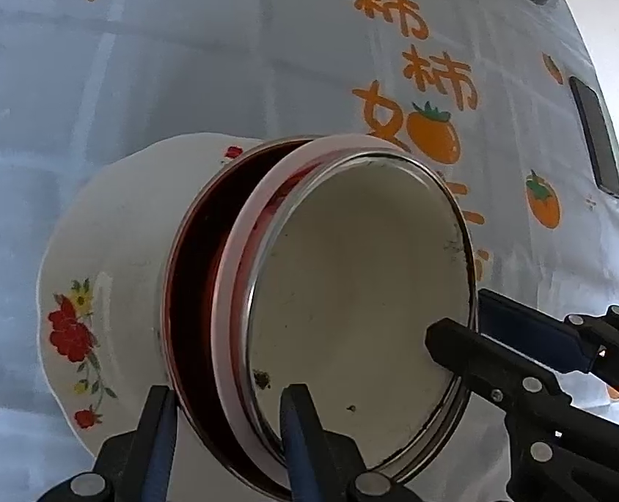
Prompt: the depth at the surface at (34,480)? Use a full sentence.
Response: The range from the camera to the surface at (34,480) is 17 centimetres.

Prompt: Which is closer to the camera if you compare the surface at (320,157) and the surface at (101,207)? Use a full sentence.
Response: Of the surface at (320,157) and the surface at (101,207), the one in front from the camera's view is the surface at (320,157).

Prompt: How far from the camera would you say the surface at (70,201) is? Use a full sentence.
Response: The camera is separated from the surface at (70,201) by 22 centimetres.

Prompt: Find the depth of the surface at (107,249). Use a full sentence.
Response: The distance between the lens and the surface at (107,249) is 19 centimetres.

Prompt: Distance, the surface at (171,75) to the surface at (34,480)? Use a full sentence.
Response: A straight line from the surface at (171,75) to the surface at (34,480) would be 25 centimetres long.

